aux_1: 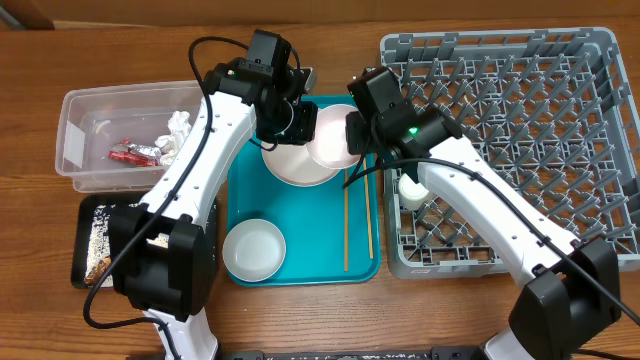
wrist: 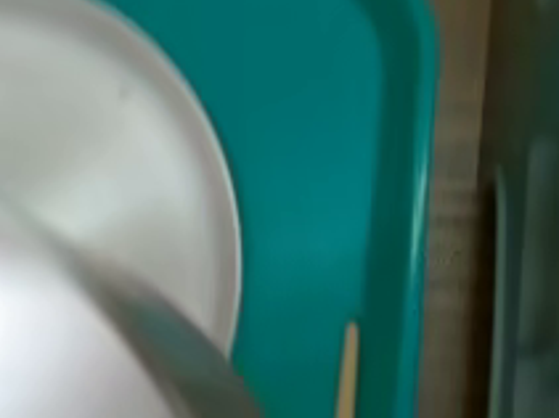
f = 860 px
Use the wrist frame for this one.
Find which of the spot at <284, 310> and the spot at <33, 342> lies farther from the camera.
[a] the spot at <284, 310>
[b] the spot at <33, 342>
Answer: a
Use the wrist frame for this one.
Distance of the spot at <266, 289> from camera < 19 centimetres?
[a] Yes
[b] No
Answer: b
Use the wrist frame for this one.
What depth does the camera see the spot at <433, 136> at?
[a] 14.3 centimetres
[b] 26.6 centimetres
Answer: b
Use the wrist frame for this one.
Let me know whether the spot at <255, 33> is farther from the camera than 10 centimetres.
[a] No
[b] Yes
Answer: b
